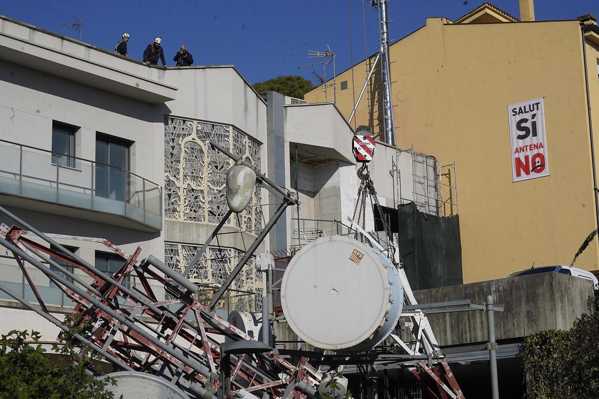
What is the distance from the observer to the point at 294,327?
50.5 feet

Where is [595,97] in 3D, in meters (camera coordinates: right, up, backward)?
(13.44, 4.64, -37.12)

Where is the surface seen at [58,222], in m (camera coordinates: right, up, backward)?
(-7.73, -0.73, -26.27)

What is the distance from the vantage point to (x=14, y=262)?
21.2 meters

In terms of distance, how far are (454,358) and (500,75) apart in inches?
900

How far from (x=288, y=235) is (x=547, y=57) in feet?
49.6

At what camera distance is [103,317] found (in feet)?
43.8

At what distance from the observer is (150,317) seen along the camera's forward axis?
24.0 metres

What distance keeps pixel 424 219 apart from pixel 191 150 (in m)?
14.4

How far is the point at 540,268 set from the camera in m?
27.1

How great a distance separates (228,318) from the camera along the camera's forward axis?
2269 centimetres

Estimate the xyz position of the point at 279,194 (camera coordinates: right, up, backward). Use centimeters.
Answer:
(-40, 10, -1603)

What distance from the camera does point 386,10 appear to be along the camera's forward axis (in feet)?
147

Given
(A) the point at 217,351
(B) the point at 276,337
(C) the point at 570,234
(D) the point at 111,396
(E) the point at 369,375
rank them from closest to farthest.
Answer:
(D) the point at 111,396
(A) the point at 217,351
(E) the point at 369,375
(B) the point at 276,337
(C) the point at 570,234

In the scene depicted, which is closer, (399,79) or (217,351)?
(217,351)

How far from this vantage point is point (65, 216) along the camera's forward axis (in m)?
26.5

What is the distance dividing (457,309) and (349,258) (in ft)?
8.74

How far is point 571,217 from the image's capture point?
3634 cm

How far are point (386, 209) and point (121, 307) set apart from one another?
2451cm

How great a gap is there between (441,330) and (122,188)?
38.9 ft

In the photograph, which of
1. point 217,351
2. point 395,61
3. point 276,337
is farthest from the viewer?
point 395,61

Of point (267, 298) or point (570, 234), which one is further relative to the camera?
point (570, 234)

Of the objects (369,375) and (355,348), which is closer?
(355,348)
